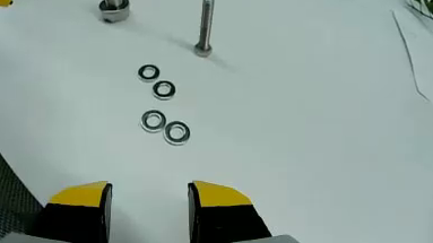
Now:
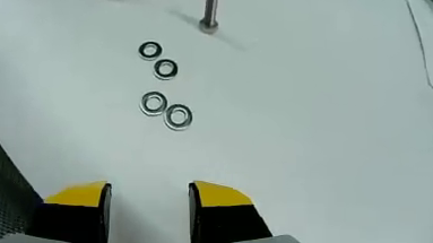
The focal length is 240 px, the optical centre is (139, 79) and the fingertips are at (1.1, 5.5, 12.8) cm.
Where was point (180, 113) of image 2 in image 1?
[178, 129]
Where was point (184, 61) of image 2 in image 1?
[181, 83]
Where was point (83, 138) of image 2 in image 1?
[84, 152]
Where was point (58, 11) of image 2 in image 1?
[60, 36]
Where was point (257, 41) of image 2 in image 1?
[249, 62]
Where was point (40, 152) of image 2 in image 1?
[41, 164]
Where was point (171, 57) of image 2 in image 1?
[168, 78]
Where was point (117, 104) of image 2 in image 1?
[116, 123]
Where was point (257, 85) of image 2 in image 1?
[250, 102]
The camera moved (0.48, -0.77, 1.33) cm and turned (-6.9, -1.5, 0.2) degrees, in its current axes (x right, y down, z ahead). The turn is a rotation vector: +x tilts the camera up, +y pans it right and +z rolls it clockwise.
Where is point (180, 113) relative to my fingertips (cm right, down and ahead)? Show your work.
Same point in image 1: (178, 129)
Lens distortion: too large to triangulate
Depth by eye: about 16.8 cm
Right of the camera = (x - centre x) * depth / focal length = (180 - 139) * 16.8 / 240 = 2.9 cm
Down from the camera = (y - centre y) * depth / focal length = (113 - 79) * 16.8 / 240 = 2.4 cm
From the fingertips = (right, down, depth) - fingertips = (2.9, 2.4, 16.8) - (1.1, 5.5, 12.8) = (1.8, -3.1, 4.0) cm
If I closed now, would that point be between the fingertips? no
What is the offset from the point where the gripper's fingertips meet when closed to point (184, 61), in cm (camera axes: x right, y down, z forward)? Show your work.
Same point in image 1: (181, 83)
Lens distortion: small
Corrected for the turn = (181, 83) rotated by (6.9, 1.5, -0.2) degrees = (188, 54)
Parallax in y = 54 - 61 = -7 px, too small to triangulate
Depth by eye: about 19.3 cm
Right of the camera = (x - centre x) * depth / focal length = (184 - 139) * 19.3 / 240 = 3.6 cm
Down from the camera = (y - centre y) * depth / focal length = (61 - 79) * 19.3 / 240 = -1.4 cm
From the fingertips = (right, down, depth) - fingertips = (3.6, -1.4, 19.3) - (1.1, 5.5, 12.8) = (2.5, -6.9, 6.5) cm
If I closed now, would that point be between the fingertips? no
